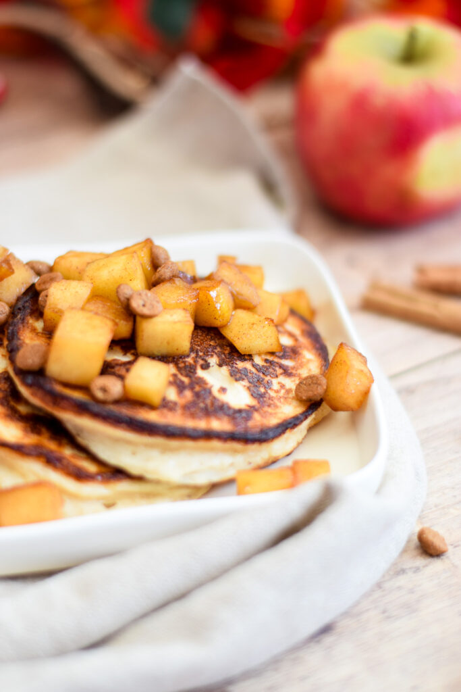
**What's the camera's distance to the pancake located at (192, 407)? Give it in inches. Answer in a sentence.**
The camera is separated from the pancake located at (192, 407) by 12.4 inches.

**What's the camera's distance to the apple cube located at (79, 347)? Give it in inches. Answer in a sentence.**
The camera is separated from the apple cube located at (79, 347) by 12.2 inches.

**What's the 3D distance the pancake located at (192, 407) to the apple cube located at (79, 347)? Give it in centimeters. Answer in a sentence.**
In the real scene, the pancake located at (192, 407) and the apple cube located at (79, 347) are separated by 3.9 centimeters, point to point.

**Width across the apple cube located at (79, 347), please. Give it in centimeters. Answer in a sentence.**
To grasp the apple cube located at (79, 347), the gripper must open about 1.7 centimeters.

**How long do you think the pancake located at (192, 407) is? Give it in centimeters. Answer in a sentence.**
In the real world, the longest dimension of the pancake located at (192, 407) is about 9.4 centimeters.

